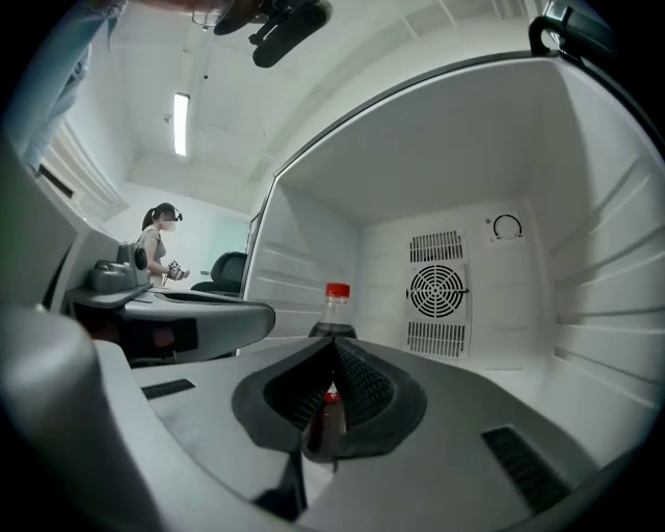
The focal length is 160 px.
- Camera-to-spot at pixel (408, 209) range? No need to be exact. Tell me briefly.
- Roughly 257 mm from the viewpoint.
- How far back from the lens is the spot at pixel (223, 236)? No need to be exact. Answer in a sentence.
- The spot at pixel (223, 236) sits about 3088 mm away.
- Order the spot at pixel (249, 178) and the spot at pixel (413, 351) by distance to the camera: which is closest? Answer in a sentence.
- It looks like the spot at pixel (413, 351) is nearer.
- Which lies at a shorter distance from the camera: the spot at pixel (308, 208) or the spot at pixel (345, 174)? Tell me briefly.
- The spot at pixel (345, 174), by the look of it.
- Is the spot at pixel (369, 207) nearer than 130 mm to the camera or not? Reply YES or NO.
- NO
